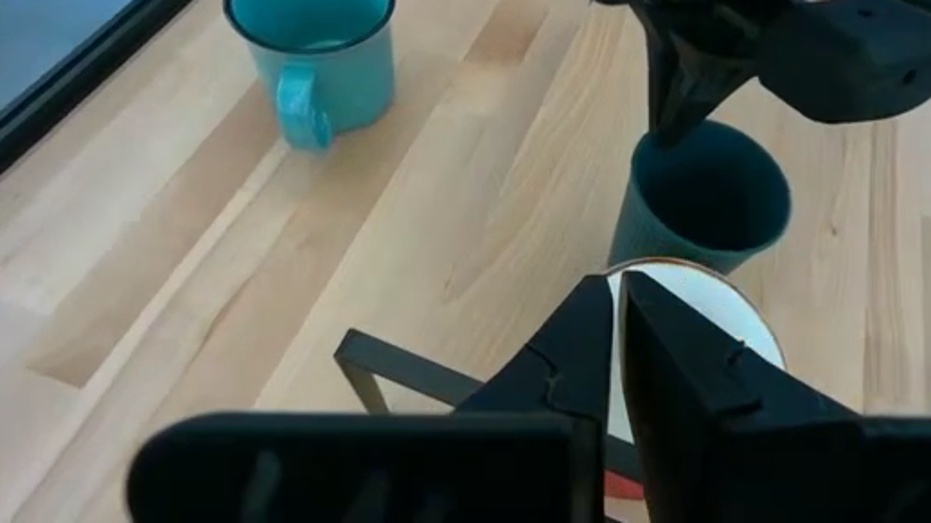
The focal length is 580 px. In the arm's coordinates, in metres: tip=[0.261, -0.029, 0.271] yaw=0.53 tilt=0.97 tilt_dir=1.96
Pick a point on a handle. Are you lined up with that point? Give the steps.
Handle: at (304, 124)
Spot straight below the gripper: (473, 510)
Gap right in the picture ≈ -0.135 m
Gap up in the picture ≈ 0.221 m
Picture right, in the arm's axes = (cos(yaw), sin(yaw)) = (cos(0.53), sin(0.53)) = (0.863, 0.506)
Picture up, in the arm's axes = (-sin(yaw), cos(yaw)) = (-0.506, 0.863)
Move = gap right * picture right + gap up * picture up = -0.135 * (0.863, 0.506) + 0.221 * (-0.506, 0.863) = (-0.228, 0.122) m
New position = tip + move = (0.261, -0.029) + (-0.228, 0.122) = (0.033, 0.093) m
Distance to move = sqrt((-0.228)^2 + 0.122^2) = 0.259 m
Lined up (within 0.02 m)? 0.259 >= 0.02, so no
